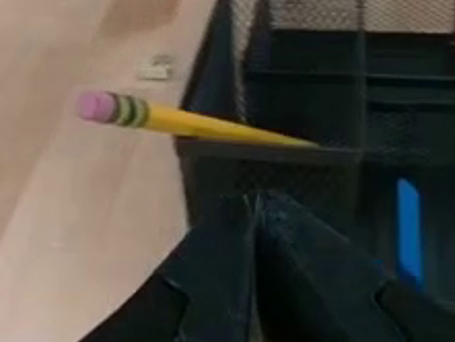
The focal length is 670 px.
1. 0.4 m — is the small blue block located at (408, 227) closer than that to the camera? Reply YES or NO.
YES
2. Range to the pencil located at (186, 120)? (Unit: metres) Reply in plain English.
Roughly 0.180 m.
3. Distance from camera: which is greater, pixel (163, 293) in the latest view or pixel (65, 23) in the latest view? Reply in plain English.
Pixel (65, 23) in the latest view lies farther out.
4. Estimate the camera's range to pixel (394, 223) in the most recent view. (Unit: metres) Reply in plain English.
Somewhere near 0.284 m.
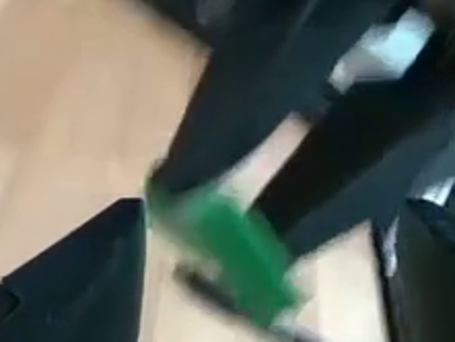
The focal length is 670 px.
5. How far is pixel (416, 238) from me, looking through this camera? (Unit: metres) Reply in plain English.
Depth: 0.088 m.
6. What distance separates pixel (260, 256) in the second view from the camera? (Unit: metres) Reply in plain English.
Roughly 0.127 m.
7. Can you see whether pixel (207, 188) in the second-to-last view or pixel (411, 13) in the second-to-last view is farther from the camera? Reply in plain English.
I think pixel (411, 13) in the second-to-last view.
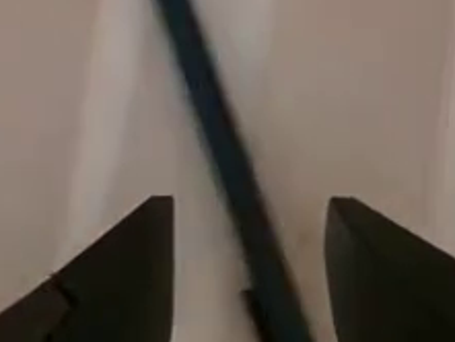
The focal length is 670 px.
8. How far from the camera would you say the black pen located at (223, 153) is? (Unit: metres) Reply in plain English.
Somewhere near 0.175 m.
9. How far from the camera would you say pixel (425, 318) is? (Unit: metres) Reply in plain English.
Pixel (425, 318) sits about 0.073 m away.
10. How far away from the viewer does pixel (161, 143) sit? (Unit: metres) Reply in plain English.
0.180 m.
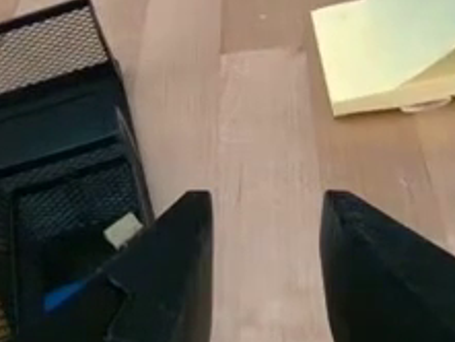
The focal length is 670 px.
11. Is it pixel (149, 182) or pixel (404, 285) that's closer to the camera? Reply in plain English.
Pixel (404, 285).
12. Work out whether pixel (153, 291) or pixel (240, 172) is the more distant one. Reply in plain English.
Looks like pixel (240, 172).
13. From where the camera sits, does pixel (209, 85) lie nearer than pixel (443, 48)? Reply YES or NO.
NO
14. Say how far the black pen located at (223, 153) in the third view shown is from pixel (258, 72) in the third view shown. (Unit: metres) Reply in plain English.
I get 0.025 m.
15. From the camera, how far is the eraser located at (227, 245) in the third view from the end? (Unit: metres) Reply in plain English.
It's about 0.125 m away.
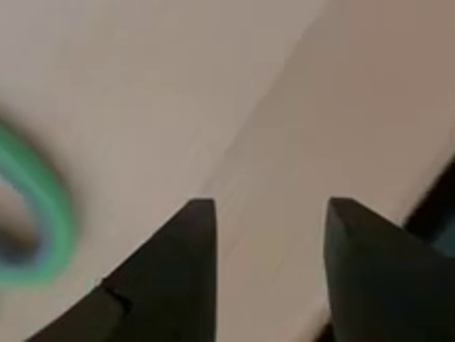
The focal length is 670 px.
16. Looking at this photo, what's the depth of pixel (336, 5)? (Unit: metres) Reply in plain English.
Depth: 0.162 m.
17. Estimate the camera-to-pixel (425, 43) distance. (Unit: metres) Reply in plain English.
Depth: 0.167 m.
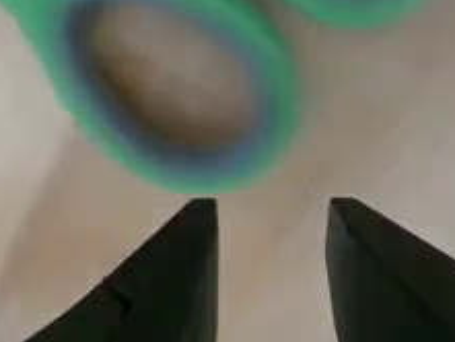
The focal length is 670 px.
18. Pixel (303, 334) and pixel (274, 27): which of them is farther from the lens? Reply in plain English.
Pixel (303, 334) is further away.
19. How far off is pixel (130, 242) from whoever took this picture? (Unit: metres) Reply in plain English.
Pixel (130, 242) sits about 0.151 m away.
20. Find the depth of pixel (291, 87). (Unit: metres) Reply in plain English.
Pixel (291, 87) sits about 0.125 m away.
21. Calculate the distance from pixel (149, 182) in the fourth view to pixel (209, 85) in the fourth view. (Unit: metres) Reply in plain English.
Around 0.070 m, point to point.
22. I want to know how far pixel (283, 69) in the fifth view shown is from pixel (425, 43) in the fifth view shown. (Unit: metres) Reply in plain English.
They're about 0.036 m apart.
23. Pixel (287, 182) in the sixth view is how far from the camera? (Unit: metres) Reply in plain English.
Roughly 0.140 m from the viewpoint.
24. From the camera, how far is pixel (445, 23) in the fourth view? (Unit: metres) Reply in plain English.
It's roughly 0.317 m from the lens.
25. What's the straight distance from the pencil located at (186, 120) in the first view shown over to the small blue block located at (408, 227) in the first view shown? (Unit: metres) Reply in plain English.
roughly 0.120 m
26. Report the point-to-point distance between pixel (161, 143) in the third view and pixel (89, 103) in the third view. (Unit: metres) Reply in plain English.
Somewhere around 0.022 m.
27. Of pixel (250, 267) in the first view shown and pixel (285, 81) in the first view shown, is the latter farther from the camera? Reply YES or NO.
YES
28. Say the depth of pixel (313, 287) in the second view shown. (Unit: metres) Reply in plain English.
It's 0.470 m away.
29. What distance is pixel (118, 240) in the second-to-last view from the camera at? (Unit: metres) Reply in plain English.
It's 0.184 m away.
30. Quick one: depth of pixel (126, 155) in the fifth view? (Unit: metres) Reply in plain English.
Approximately 0.175 m.
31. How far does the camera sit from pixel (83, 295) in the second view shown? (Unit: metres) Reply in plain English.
Estimated at 0.069 m.
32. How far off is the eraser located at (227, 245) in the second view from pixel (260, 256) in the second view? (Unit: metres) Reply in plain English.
About 0.007 m apart.
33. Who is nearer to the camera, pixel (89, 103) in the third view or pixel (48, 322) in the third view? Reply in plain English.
Pixel (48, 322) in the third view is the nearer one.
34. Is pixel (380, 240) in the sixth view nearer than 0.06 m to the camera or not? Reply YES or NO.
NO
